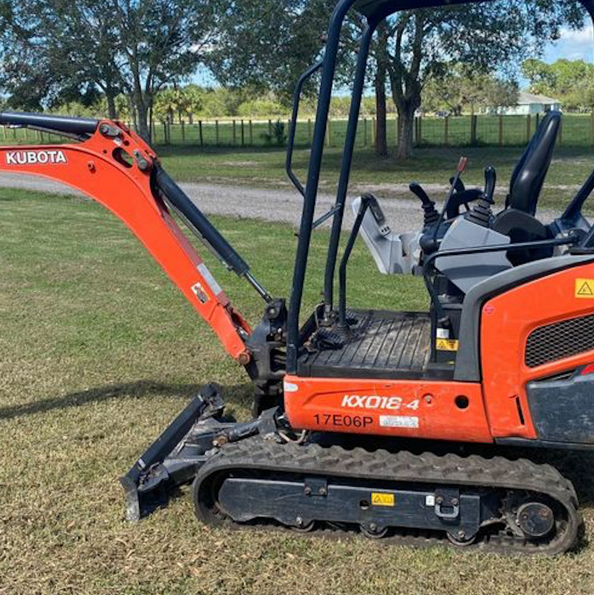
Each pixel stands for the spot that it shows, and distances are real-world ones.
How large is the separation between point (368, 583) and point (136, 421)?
2.57m

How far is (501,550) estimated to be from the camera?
4187 mm

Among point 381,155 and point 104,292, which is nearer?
point 104,292

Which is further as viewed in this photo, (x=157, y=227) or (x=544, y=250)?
(x=157, y=227)

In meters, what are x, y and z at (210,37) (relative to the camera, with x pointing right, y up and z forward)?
(-3.91, 11.75, 38.52)

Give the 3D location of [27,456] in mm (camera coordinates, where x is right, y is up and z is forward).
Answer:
(-1731, -1025, 5408)

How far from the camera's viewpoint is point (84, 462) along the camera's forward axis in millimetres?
5335

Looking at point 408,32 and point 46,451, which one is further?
point 408,32

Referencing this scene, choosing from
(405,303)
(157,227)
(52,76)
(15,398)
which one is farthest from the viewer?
(52,76)

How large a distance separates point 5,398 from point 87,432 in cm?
103

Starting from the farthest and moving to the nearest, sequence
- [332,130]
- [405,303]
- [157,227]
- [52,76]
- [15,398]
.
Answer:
1. [332,130]
2. [52,76]
3. [405,303]
4. [15,398]
5. [157,227]

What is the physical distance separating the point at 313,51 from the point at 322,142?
2445cm

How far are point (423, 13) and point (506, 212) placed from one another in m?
22.9

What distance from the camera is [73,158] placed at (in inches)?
197

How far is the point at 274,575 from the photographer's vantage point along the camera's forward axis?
402 cm

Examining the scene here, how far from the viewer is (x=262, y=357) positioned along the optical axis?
16.3ft

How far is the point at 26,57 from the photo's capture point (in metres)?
38.9

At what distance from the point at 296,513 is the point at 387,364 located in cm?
88

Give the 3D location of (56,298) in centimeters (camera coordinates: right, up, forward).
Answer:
(-276, -1, 968)

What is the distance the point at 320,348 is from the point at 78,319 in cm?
481

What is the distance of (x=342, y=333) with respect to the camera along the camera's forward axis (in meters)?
4.83

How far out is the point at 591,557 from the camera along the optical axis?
4.18m

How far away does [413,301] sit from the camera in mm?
9159
